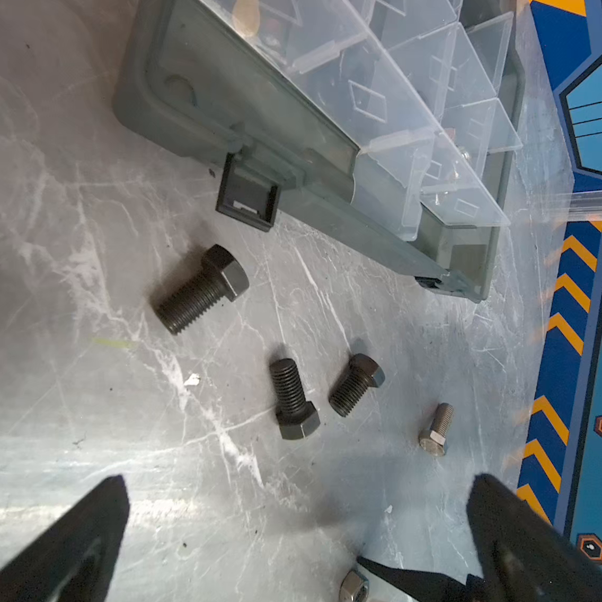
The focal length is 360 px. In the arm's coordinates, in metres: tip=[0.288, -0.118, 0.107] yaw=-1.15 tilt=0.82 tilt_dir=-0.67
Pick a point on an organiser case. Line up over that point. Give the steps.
Organiser case: pixel (300, 124)
Spot straight below the gripper: (149, 393)
Error right in the picture ≈ 0.090 m
Error up in the picture ≈ 0.127 m
Picture right, in the arm's axes = (cos(yaw), sin(yaw)) = (cos(-1.15), sin(-1.15)) = (0.408, -0.913)
Picture up, in the arm's axes = (-sin(yaw), cos(yaw)) = (0.913, 0.408)
Move = error right · picture right + error up · picture up = 0.090 · (0.408, -0.913) + 0.127 · (0.913, 0.408) = (0.153, -0.030) m
New position = tip + move = (0.288, -0.118) + (0.153, -0.030) = (0.441, -0.148) m
Length of the move = √(0.153² + (-0.030)²) = 0.156 m
Lined up already (within 0.02 m)? 0.156 ≥ 0.02, so no
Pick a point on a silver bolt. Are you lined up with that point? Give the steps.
Silver bolt: pixel (436, 427)
Spot straight below the gripper: (149, 393)
Error right in the picture ≈ 0.273 m
Error up in the picture ≈ -0.105 m
Picture right, in the arm's axes = (cos(yaw), sin(yaw)) = (cos(-1.15), sin(-1.15)) = (0.408, -0.913)
Picture up, in the arm's axes = (-sin(yaw), cos(yaw)) = (0.913, 0.408)
Move = error right · picture right + error up · picture up = 0.273 · (0.408, -0.913) + (-0.105) · (0.913, 0.408) = (0.016, -0.292) m
New position = tip + move = (0.288, -0.118) + (0.016, -0.292) = (0.304, -0.410) m
Length of the move = √(0.016² + (-0.292)²) = 0.292 m
Lined up (within 0.02 m)? 0.292 ≥ 0.02, so no
